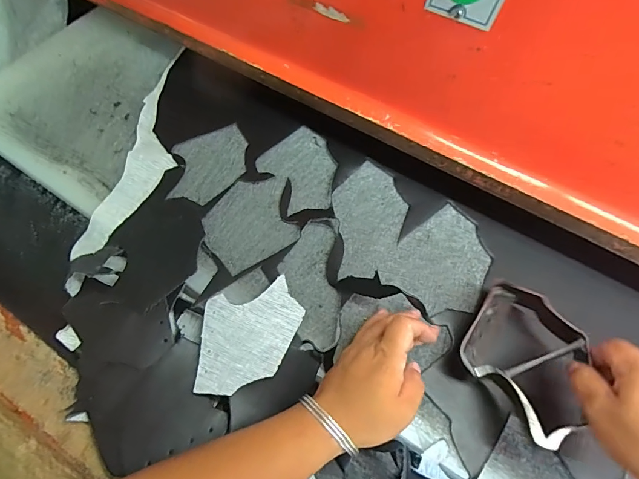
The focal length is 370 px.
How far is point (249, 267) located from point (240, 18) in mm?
312

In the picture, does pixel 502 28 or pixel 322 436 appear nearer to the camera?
pixel 322 436

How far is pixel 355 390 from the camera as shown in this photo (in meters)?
0.321

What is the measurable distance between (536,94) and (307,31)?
248 millimetres

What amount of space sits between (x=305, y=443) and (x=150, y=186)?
344 millimetres

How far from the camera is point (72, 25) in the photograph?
568 mm

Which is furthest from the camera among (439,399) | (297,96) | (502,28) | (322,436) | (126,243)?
(297,96)

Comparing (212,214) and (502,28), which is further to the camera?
(212,214)

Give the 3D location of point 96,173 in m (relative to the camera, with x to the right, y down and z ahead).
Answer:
(-0.294, -0.087, 0.456)

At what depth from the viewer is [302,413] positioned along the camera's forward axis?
318 millimetres

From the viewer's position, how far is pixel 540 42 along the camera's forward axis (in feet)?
1.087

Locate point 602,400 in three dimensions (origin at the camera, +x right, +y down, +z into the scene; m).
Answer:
(0.211, 0.122, 0.303)

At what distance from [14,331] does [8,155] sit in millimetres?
279

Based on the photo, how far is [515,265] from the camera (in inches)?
18.03

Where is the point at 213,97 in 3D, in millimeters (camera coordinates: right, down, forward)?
(-179, -238, 603)

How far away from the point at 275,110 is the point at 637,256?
0.468m

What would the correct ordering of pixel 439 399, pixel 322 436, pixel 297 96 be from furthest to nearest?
1. pixel 297 96
2. pixel 439 399
3. pixel 322 436

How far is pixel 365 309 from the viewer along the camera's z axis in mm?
417

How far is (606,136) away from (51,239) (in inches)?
24.25

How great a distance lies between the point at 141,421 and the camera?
347 millimetres

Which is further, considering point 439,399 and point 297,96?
point 297,96

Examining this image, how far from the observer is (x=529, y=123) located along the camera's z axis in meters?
0.388

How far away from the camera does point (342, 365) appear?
1.139 feet
